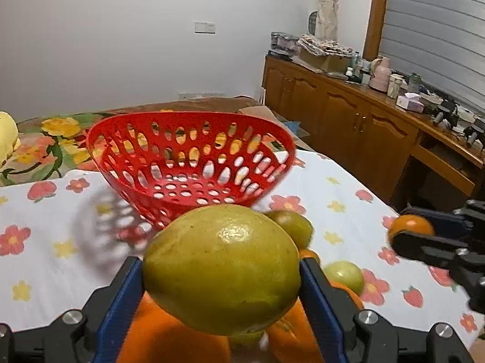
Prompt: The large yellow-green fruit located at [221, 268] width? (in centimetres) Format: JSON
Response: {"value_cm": 6.4}

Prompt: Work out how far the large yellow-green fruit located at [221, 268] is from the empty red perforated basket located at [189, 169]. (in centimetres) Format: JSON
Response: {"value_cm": 33.4}

